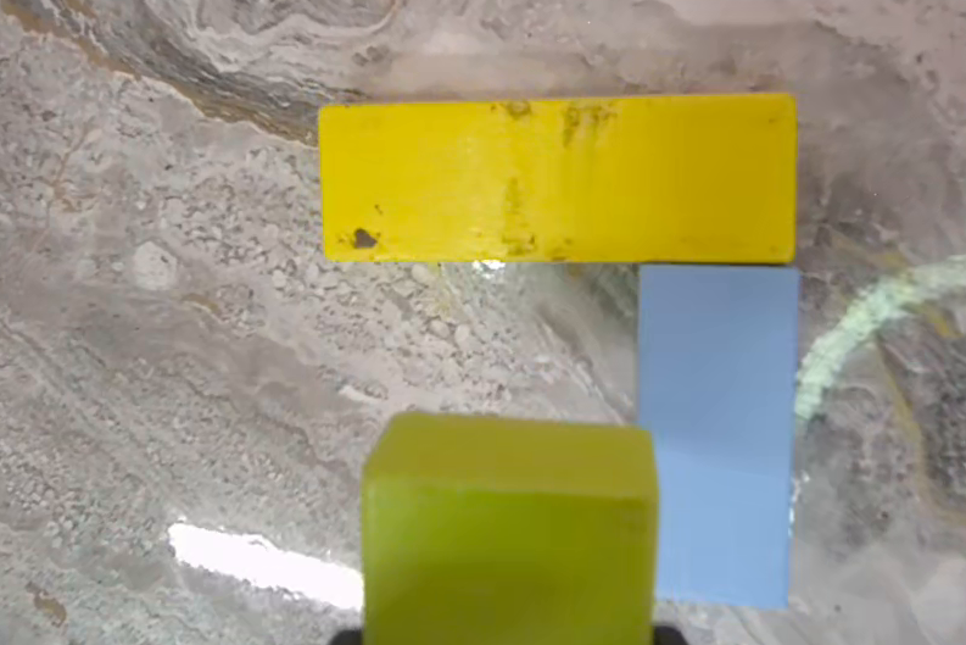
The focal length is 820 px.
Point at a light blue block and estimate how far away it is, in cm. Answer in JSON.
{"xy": [719, 313], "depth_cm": 15.1}
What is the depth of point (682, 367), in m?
0.152
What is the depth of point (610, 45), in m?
0.164
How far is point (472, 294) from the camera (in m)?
0.173
